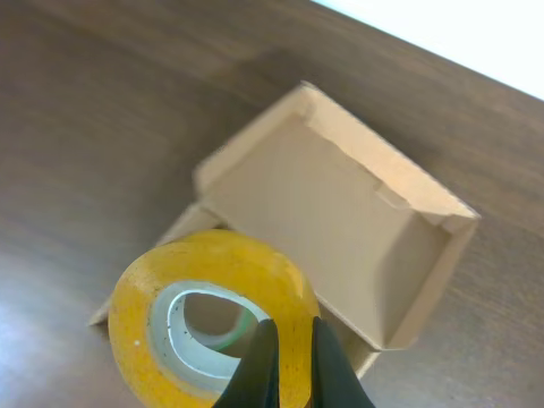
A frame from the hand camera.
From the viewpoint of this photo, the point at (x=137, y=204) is 42.2cm away.
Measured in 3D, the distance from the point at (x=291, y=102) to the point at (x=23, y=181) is 32.6cm.
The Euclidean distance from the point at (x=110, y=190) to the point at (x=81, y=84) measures 13.9cm.
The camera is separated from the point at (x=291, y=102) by 34.1cm.
